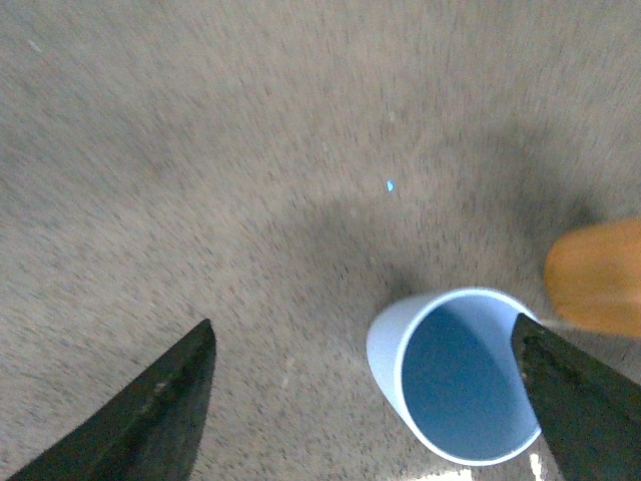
Prompt: How far into the scene is the surface at (x=151, y=219), counting from the camera?
Response: 26.7 centimetres

Prompt: The surface at (x=249, y=258) is how far from the camera?
Response: 27.2 centimetres

Prompt: From the camera's point of view, is the surface at (x=605, y=356) more than 42 centimetres away? Reply YES or NO.
Response: NO

Prompt: What's the distance from my viewpoint to the surface at (x=126, y=247)?
Response: 26.2 centimetres

Prompt: distance the surface at (x=151, y=219) and the surface at (x=245, y=234)
Response: 6.3 centimetres

Prompt: Tell me how far into the scene the surface at (x=245, y=234) sits, measured from the camera.
Response: 27.4 centimetres

